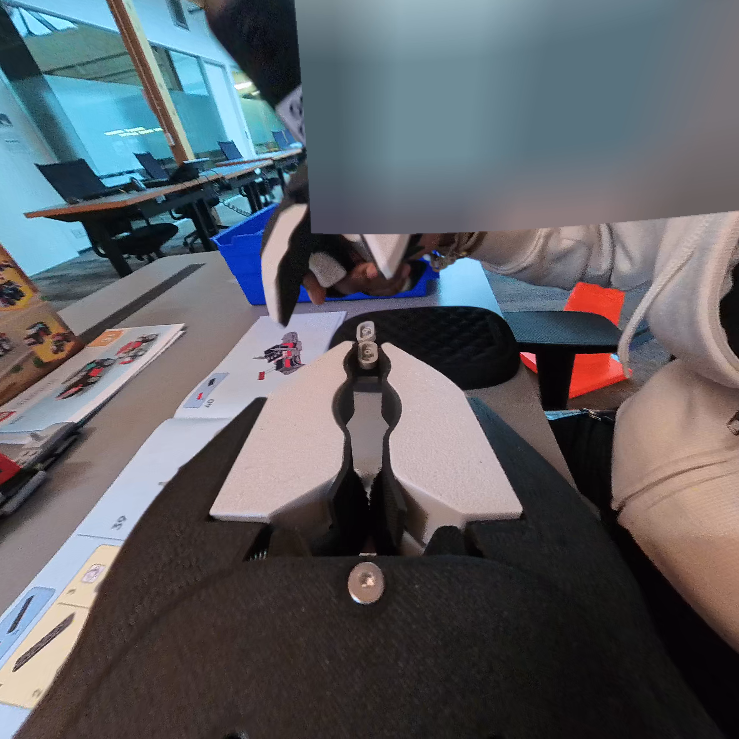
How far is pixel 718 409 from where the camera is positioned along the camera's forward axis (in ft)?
0.61

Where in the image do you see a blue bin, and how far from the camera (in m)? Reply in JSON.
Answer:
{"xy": [244, 256], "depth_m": 0.411}

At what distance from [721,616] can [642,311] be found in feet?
0.56

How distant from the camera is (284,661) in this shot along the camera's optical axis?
4.2 centimetres

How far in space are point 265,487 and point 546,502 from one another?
6.0cm

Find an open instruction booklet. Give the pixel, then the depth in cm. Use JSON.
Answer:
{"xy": [280, 360], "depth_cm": 34.3}

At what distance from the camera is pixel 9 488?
0.22 m

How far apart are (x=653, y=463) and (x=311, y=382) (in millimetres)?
230

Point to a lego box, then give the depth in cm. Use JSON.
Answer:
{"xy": [24, 331], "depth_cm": 36.2}

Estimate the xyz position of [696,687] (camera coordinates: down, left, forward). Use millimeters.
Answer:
(164, -168, 160)

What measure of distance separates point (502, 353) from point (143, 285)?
2.290 ft

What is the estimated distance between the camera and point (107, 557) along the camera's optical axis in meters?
0.19

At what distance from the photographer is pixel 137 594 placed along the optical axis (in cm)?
5.2

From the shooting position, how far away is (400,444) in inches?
3.09

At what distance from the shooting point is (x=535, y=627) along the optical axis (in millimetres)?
45

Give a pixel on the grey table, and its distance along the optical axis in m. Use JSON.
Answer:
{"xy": [160, 304], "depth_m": 0.534}

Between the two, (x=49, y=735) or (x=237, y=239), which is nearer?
(x=49, y=735)

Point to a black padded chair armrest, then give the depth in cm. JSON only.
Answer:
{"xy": [440, 344], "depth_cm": 29.2}

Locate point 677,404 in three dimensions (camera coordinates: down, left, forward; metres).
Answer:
(0.023, -0.208, 0.209)

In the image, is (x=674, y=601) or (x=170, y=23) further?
(x=170, y=23)

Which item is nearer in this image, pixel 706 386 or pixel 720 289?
pixel 720 289

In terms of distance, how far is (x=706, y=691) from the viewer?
0.16m
